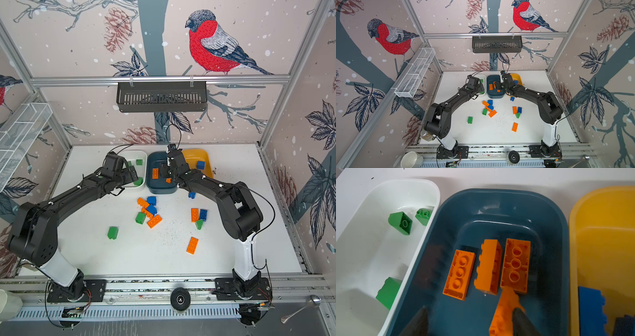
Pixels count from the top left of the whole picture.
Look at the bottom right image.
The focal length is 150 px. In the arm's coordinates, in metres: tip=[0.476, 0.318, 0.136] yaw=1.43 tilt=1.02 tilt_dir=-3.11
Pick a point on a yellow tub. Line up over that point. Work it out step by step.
Yellow tub: at (623, 210)
Where the gripper would land: (493, 318)
Gap right in the image ≈ 0.171 m
Gap up in the image ≈ 0.101 m
Image right, in the arm's axes = (cos(yaw), sin(yaw)) = (cos(1.43), sin(1.43)) = (0.140, 0.990)
Image up, in the arm's axes = (-sin(yaw), cos(yaw)) = (-0.990, 0.140)
Move = gap right * image right + gap up * image up = 0.171 * (0.140, 0.990) + 0.101 * (-0.990, 0.140) = (-0.076, 0.183) m
Goal = tip + move = (0.476, 0.318) + (-0.076, 0.183) = (0.400, 0.501) m
Distance to move = sqrt((-0.076)^2 + 0.183^2) = 0.198 m
Lined up before moving (within 0.02 m)? 0.198 >= 0.02, so no
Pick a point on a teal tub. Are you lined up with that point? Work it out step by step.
Teal tub: at (499, 210)
Where the gripper would land: (493, 318)
Gap right in the image ≈ 0.026 m
Gap up in the image ≈ 0.135 m
Image right, in the arm's axes = (cos(yaw), sin(yaw)) = (cos(1.43), sin(1.43)) = (0.140, 0.990)
Image up, in the arm's axes = (-sin(yaw), cos(yaw)) = (-0.990, 0.140)
Move = gap right * image right + gap up * image up = 0.026 * (0.140, 0.990) + 0.135 * (-0.990, 0.140) = (-0.130, 0.045) m
Goal = tip + move = (0.476, 0.318) + (-0.130, 0.045) = (0.346, 0.363) m
Distance to move = sqrt((-0.130)^2 + 0.045^2) = 0.138 m
Lined up (within 0.02 m)? 0.138 >= 0.02, so no
